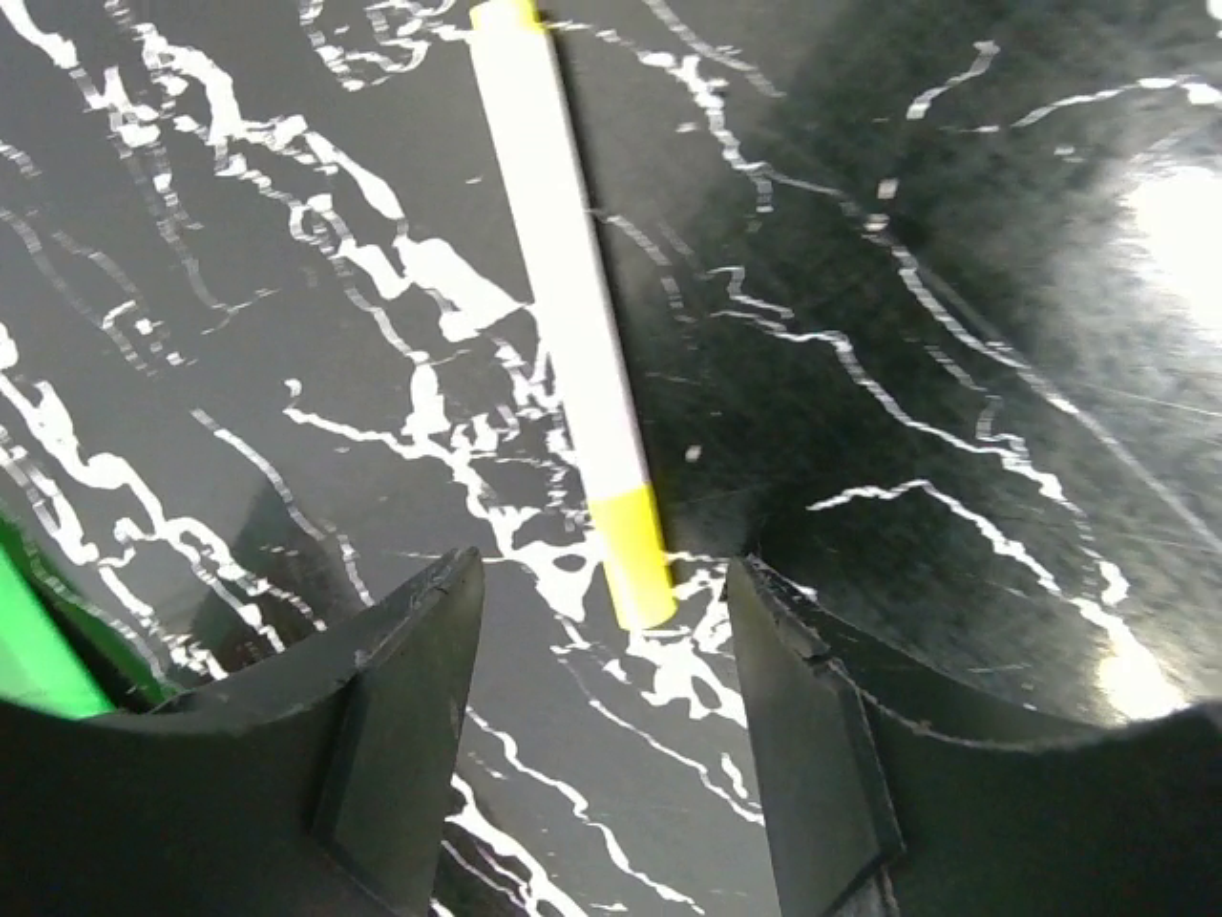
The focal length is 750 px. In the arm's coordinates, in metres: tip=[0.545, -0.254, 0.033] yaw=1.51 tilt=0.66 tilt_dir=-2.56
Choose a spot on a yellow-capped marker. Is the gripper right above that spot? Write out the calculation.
Yellow-capped marker: pixel (510, 46)
Where the gripper would land: (624, 542)
Error right in the image: about -0.023 m
Error up in the image: about 0.094 m
Image right, in the arm's axes = (cos(yaw), sin(yaw)) = (cos(1.51), sin(1.51)) = (0.061, 0.998)
Image up, in the arm's axes = (-sin(yaw), cos(yaw)) = (-0.998, 0.061)
Move = error right * image right + error up * image up = -0.023 * (0.061, 0.998) + 0.094 * (-0.998, 0.061) = (-0.095, -0.017) m
New position = tip + move = (0.545, -0.254) + (-0.095, -0.017) = (0.450, -0.271) m
Distance to move = sqrt((-0.095)^2 + (-0.017)^2) = 0.097 m
Lined up (within 0.02 m)? 0.097 >= 0.02, so no
